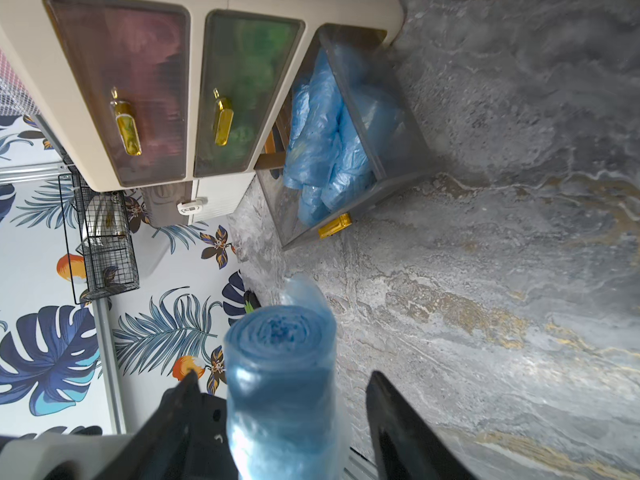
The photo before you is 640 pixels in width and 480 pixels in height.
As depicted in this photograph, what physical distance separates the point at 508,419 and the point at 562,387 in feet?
0.16

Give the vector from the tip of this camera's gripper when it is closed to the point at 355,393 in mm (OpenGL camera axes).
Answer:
(57, -147, -287)

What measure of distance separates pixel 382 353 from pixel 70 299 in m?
0.79

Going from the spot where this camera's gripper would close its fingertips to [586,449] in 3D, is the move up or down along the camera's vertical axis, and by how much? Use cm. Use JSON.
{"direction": "down", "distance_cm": 6.6}

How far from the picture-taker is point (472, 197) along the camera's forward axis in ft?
0.68

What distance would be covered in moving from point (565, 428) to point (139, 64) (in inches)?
13.31

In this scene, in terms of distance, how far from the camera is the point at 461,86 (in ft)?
0.65

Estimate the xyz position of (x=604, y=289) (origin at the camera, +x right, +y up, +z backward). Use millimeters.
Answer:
(147, -24, -162)

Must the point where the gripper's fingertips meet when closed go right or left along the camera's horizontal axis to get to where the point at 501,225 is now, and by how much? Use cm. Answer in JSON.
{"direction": "right", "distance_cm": 13.0}

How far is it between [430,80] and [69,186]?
0.94 meters

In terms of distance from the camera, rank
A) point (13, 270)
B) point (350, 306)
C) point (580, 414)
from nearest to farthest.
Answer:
point (580, 414), point (350, 306), point (13, 270)

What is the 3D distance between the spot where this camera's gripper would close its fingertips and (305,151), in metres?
0.17

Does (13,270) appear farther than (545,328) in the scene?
Yes

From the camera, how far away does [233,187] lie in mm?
545

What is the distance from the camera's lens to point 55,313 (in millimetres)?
612

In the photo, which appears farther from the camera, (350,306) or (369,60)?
(350,306)

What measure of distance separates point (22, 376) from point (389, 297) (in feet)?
2.83

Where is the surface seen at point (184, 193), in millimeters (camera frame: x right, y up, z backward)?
(-253, 81, -469)

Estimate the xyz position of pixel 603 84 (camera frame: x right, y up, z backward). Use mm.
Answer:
(134, 70, -147)

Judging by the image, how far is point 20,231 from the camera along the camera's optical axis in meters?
0.61

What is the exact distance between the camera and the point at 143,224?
2.503ft

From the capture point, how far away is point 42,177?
65.6cm

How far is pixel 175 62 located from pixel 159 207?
413 millimetres

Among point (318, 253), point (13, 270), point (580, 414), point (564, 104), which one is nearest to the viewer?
point (564, 104)

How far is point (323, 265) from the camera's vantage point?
0.39m

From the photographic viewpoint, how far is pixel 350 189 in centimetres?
24.7
